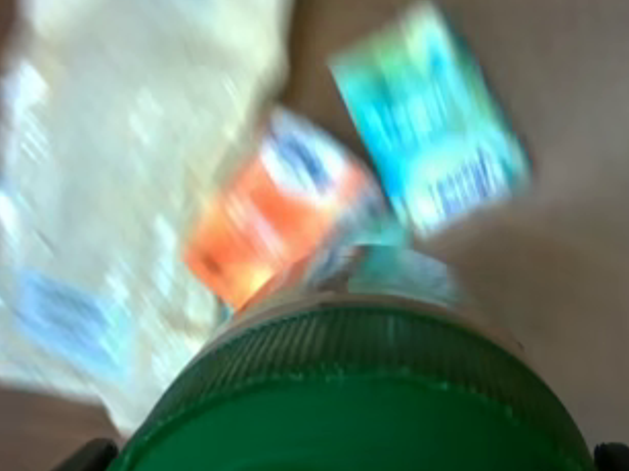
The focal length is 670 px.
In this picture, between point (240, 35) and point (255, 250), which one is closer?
point (255, 250)

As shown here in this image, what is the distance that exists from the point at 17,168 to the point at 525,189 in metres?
0.243

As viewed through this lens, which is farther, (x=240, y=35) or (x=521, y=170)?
(x=240, y=35)

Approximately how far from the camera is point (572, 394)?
0.841ft

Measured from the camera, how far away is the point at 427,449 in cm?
6.5

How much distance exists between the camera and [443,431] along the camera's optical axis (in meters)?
0.065

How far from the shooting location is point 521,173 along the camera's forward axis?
241 mm

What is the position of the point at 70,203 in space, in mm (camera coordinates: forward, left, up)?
(322, 113, 15)

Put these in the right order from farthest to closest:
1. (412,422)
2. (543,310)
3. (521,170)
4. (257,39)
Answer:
(257,39) → (543,310) → (521,170) → (412,422)

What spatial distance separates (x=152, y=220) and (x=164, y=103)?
51mm

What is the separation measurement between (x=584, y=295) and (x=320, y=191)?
0.367 ft

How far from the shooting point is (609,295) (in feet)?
0.821

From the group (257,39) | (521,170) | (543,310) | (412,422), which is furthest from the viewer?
(257,39)

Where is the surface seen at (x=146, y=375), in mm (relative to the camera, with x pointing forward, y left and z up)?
(305, 74, -63)

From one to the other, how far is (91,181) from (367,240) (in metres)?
0.136

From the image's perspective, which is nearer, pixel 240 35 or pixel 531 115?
pixel 531 115

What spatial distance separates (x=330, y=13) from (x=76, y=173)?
13.9cm

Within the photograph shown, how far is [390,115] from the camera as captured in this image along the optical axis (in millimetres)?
257

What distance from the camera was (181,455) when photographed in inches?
2.67

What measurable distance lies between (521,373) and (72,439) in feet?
1.101

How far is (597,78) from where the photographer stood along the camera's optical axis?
0.823 feet

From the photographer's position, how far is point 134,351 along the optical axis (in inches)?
11.98

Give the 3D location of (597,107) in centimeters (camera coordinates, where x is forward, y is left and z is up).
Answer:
(25.1, -11.1, 5.0)
